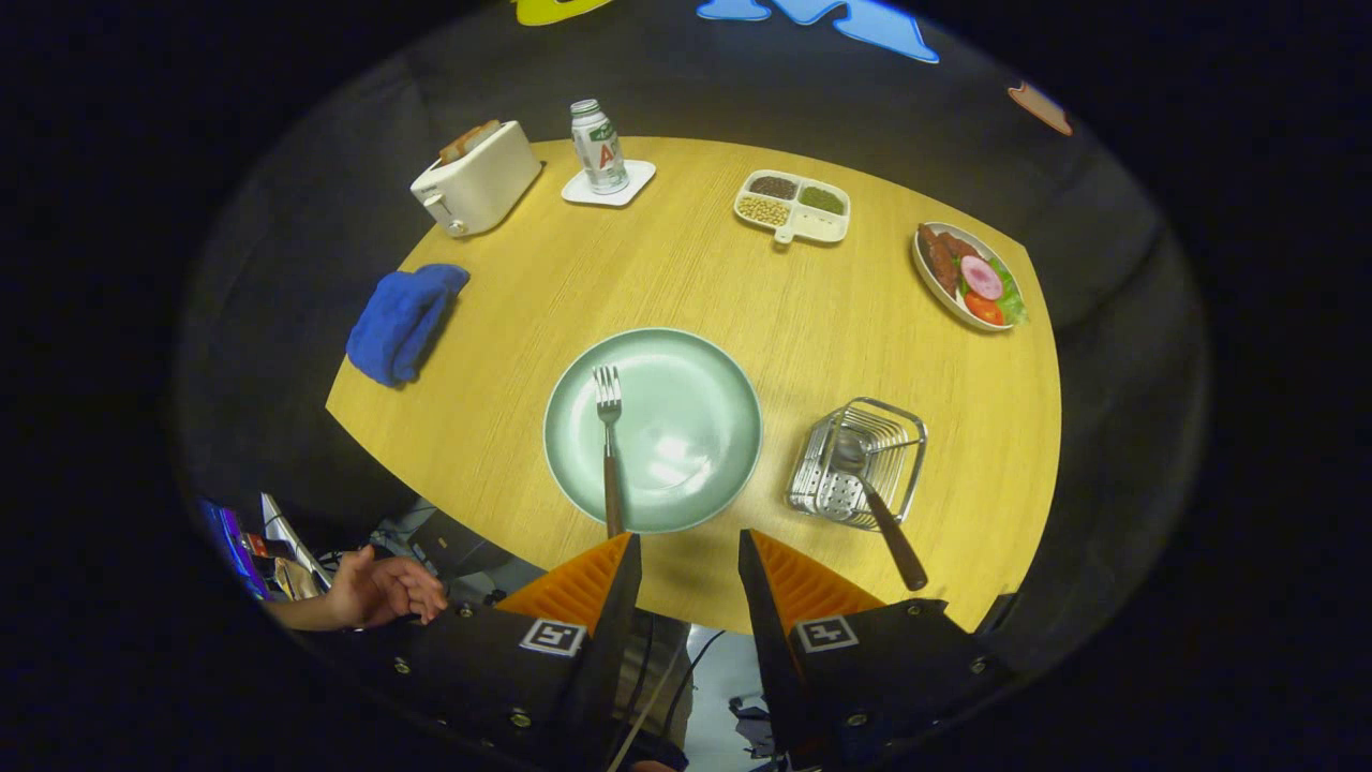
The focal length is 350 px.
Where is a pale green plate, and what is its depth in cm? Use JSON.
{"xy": [686, 365], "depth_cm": 34.4}
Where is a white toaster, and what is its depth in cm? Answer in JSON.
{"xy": [477, 177], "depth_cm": 33.8}
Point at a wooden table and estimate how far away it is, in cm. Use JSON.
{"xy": [697, 279], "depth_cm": 38.7}
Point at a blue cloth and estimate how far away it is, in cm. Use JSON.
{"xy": [405, 318], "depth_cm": 30.5}
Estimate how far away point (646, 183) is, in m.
0.449
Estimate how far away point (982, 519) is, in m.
0.277
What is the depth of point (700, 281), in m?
0.386
